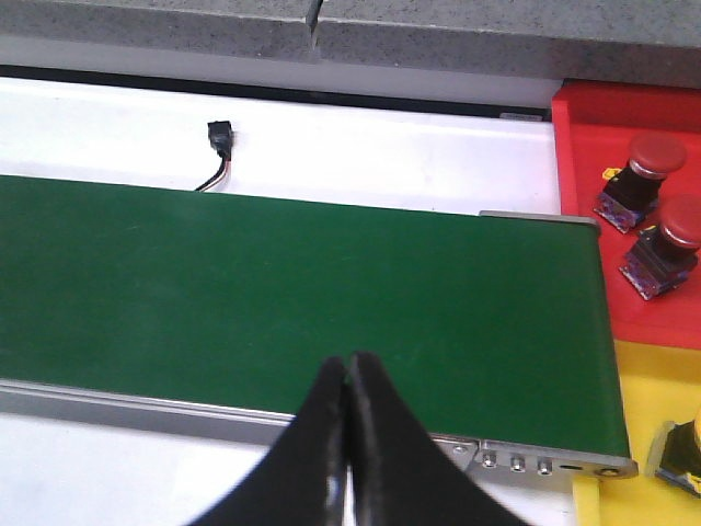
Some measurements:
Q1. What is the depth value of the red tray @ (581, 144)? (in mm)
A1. 487

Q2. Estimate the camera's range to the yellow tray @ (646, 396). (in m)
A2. 0.36

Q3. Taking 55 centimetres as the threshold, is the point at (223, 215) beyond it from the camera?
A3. no

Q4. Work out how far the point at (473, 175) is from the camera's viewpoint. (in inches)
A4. 19

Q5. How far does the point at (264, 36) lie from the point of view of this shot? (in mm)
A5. 464

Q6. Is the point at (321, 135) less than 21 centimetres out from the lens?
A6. no

